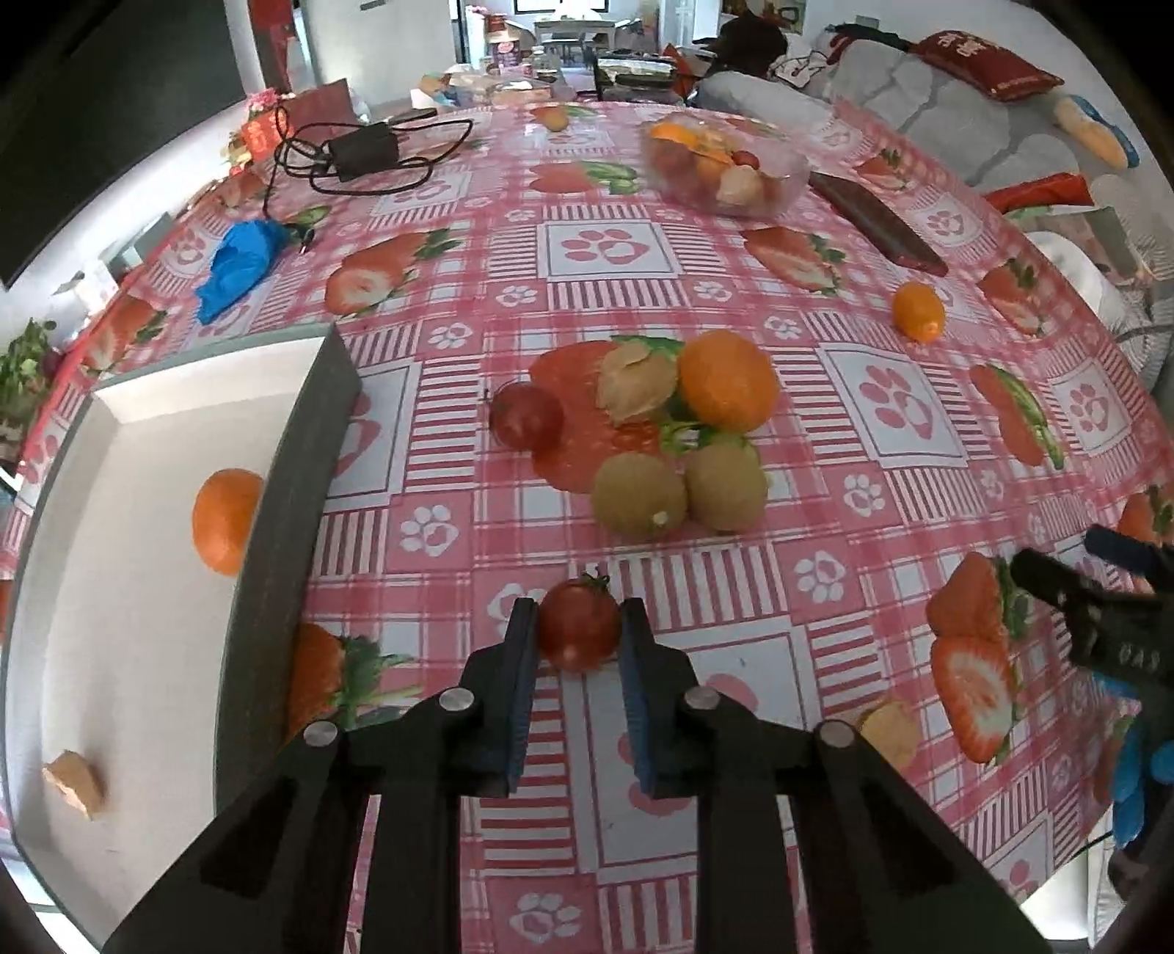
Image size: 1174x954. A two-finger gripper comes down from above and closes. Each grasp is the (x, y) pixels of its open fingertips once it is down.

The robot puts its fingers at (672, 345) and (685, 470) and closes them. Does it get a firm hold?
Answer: No

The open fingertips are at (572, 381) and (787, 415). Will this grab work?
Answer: Yes

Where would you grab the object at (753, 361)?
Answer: [[575, 368], [792, 436]]

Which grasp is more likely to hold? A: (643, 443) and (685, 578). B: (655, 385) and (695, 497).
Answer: A

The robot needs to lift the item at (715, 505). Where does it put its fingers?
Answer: [[663, 446], [694, 572]]

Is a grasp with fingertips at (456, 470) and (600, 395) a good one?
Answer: No

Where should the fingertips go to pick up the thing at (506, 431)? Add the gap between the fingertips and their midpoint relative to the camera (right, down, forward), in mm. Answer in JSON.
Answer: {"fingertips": [[480, 467], [572, 397]], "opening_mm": 43, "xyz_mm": [-16, -24, 154]}

